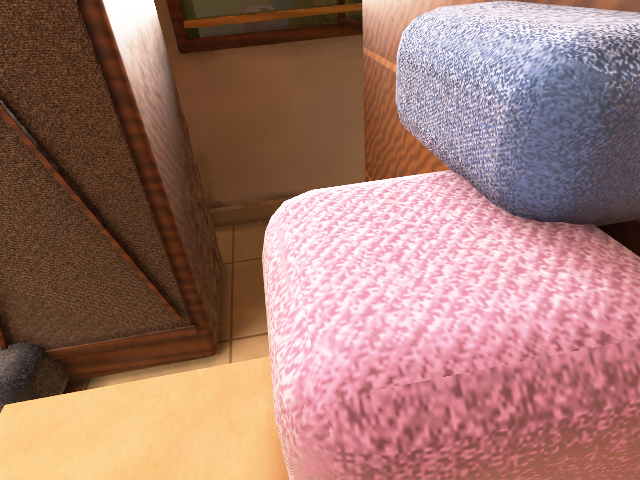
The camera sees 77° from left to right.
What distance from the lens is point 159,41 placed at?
3.873 ft

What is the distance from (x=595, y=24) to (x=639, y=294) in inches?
7.57

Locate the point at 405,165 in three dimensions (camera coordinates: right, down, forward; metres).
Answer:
(0.197, -0.171, 0.921)

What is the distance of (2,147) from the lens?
2.776 feet

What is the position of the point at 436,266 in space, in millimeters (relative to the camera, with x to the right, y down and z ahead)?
(81, 19, 280)

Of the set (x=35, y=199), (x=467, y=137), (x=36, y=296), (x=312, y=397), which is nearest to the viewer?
(x=312, y=397)

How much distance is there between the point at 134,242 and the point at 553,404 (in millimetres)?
1005

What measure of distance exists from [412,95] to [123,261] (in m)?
0.875

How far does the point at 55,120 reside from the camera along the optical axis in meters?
0.835

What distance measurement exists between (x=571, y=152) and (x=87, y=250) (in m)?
1.059

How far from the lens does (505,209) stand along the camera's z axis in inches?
13.08

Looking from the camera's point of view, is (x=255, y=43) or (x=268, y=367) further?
(x=255, y=43)

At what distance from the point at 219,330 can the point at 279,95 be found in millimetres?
1045

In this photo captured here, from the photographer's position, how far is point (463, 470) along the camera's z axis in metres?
0.217

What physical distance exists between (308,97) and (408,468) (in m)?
1.772

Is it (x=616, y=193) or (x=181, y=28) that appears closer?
(x=616, y=193)

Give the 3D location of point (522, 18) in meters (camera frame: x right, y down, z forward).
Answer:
(0.172, -0.188, 0.340)

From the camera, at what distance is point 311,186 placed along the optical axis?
2052 millimetres

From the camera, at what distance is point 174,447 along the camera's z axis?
0.425 metres

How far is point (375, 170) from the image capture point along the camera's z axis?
1190 millimetres

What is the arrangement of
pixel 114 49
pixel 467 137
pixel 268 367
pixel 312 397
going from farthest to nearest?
pixel 114 49 → pixel 268 367 → pixel 467 137 → pixel 312 397

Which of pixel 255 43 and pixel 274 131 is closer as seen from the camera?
pixel 255 43

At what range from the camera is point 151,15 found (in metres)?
1.132
